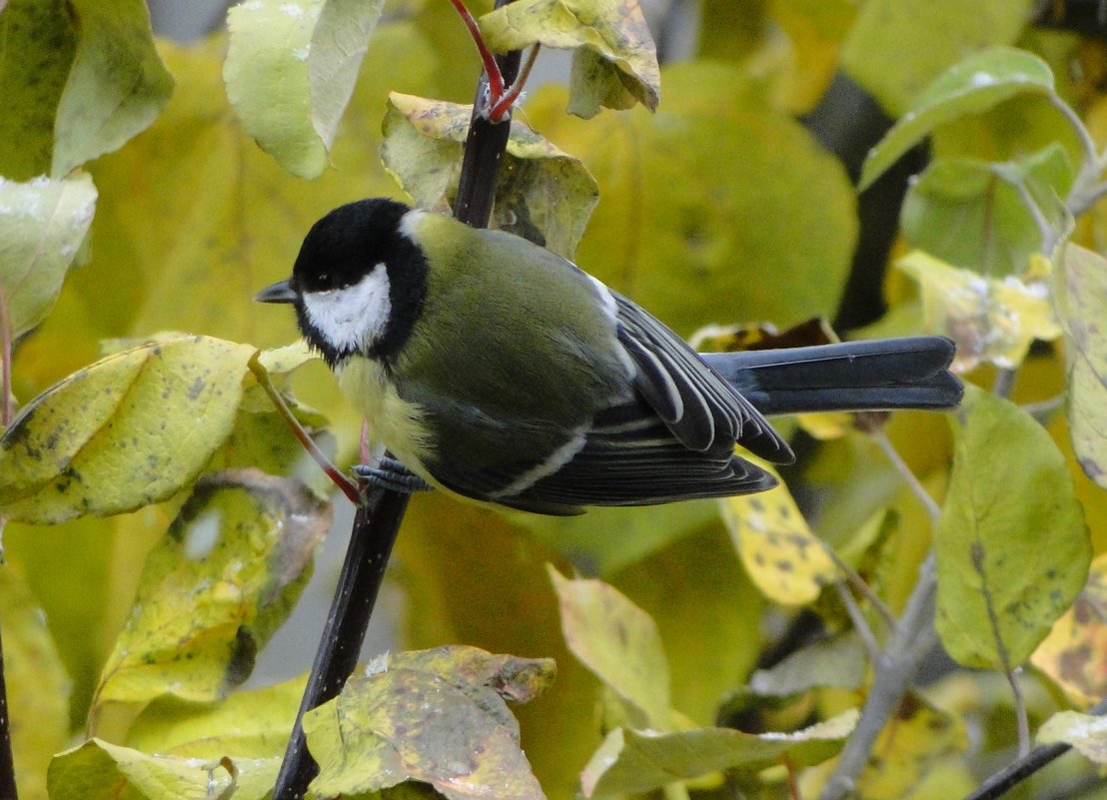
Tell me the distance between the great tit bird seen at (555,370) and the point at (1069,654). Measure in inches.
Around 4.2in, point to point.
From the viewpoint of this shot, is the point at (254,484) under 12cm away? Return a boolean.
False
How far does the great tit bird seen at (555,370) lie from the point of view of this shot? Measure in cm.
It's about 34.8cm away.
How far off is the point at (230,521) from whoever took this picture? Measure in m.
About 0.280m from the camera.
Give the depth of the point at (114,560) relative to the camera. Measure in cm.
34.4cm or so.
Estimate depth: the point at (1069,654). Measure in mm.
That's 314mm.
